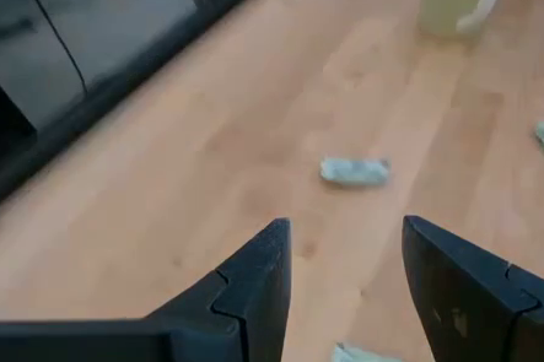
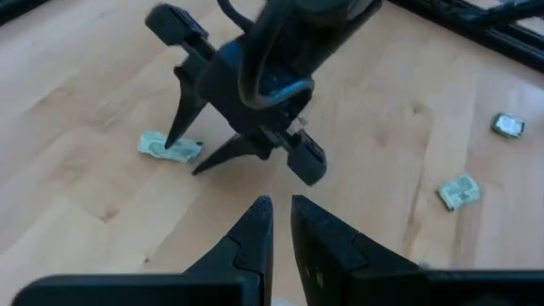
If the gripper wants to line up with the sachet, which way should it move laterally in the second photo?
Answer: left
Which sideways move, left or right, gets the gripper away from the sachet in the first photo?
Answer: left
